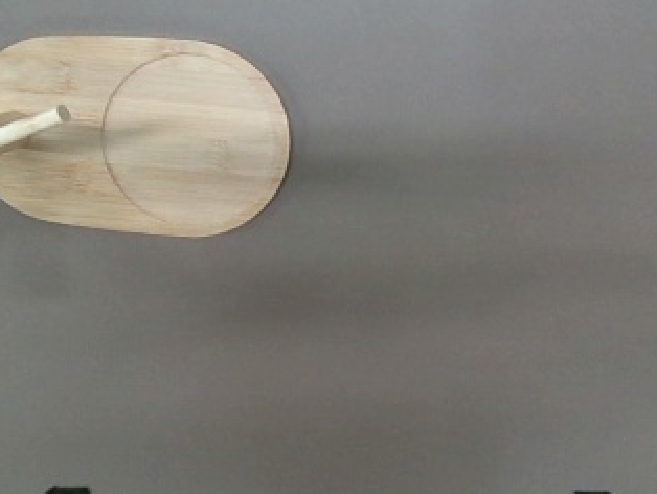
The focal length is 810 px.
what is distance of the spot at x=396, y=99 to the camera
It's about 553 millimeters away.
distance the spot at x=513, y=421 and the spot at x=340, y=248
Estimated: 192 millimeters.
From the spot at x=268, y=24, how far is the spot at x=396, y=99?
Somewhere around 100 millimeters.
